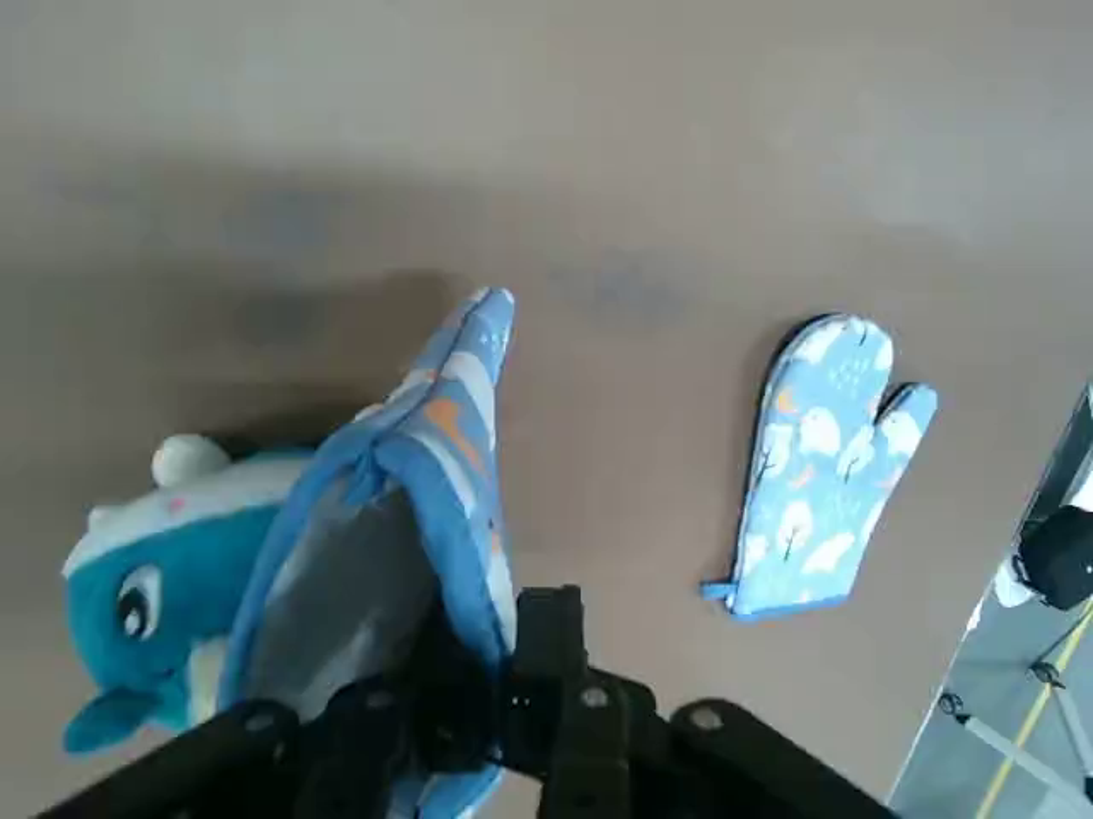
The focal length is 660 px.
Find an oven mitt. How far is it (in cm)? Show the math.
Position in the image: (837, 444)
Endpoints: (745, 619), (881, 330)
Apparent span = sqrt((881 - 745)^2 + (619 - 330)^2) = 319 px
Real span: about 25.8 cm
Depth = focal length * real span / apparent span = 660 * 25.8 / 319 = 53.4 cm
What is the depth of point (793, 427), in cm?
48.5
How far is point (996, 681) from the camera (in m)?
2.31
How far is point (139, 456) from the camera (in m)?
0.36
